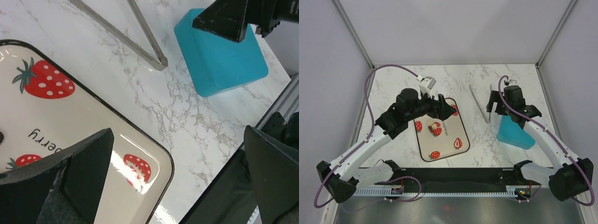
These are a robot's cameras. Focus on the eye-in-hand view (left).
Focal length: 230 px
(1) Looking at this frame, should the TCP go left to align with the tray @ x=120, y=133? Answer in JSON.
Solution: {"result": true}
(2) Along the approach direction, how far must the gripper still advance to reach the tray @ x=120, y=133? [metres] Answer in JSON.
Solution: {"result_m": 0.137}
